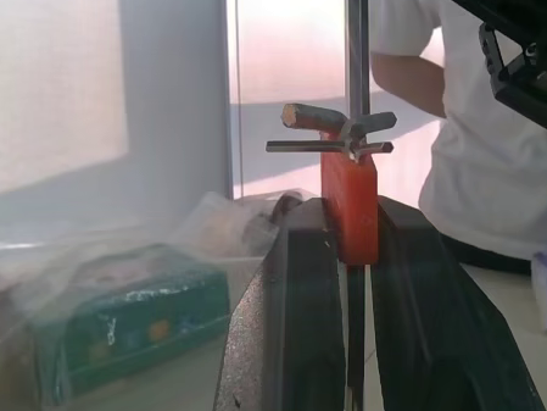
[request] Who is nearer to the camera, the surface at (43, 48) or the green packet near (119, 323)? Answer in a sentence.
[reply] Depth-wise, of the surface at (43, 48) and the green packet near (119, 323), the nearer is the green packet near (119, 323).
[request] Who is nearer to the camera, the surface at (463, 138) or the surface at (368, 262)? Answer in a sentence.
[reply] Depth-wise, of the surface at (463, 138) and the surface at (368, 262), the nearer is the surface at (368, 262).
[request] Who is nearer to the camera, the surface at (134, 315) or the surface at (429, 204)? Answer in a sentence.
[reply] Depth-wise, of the surface at (134, 315) and the surface at (429, 204), the nearer is the surface at (134, 315).
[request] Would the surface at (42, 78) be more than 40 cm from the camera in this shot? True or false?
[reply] true
